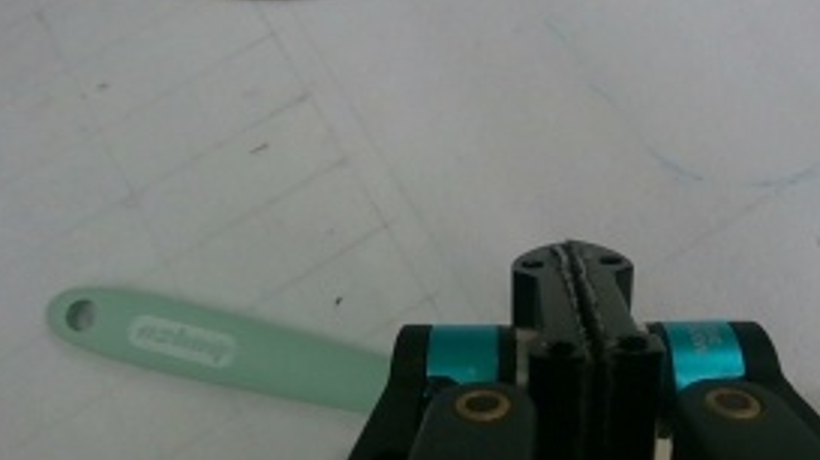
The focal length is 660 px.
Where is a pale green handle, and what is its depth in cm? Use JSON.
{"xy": [145, 329], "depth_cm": 14.0}
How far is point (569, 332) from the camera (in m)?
0.074
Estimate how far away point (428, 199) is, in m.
0.150
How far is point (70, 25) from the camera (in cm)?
16.4
